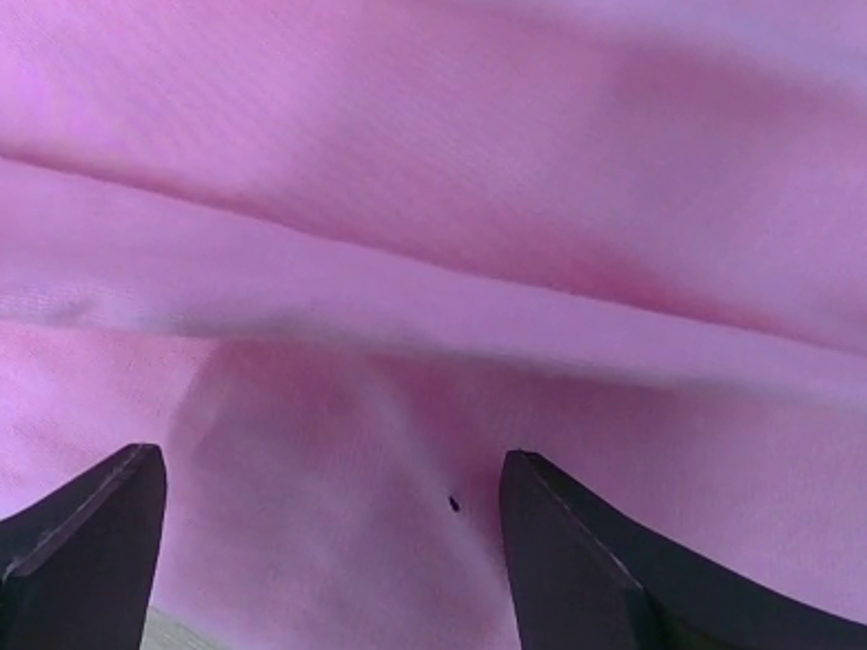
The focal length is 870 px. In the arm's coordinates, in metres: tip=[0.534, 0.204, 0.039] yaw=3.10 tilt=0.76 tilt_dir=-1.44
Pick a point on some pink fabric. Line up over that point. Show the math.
Pink fabric: pixel (342, 167)
Going straight down, the gripper lands at: (340, 450)
Gap right in the image ≈ 0.000 m
Gap up in the image ≈ 0.052 m
Image right, in the arm's axes = (cos(yaw), sin(yaw)) = (cos(3.10), sin(3.10)) = (-0.999, 0.042)
Image up, in the arm's axes = (-sin(yaw), cos(yaw)) = (-0.042, -0.999)
Move = gap right · image right + gap up · image up = 0.000 · (-0.999, 0.042) + 0.052 · (-0.042, -0.999) = (-0.002, -0.052) m
New position = tip + move = (0.534, 0.204) + (-0.002, -0.052) = (0.532, 0.152) m
Length of the move = √((-0.002)² + (-0.052)²) = 0.052 m
Lined up already (within 0.02 m)? 0.052 ≥ 0.02, so no
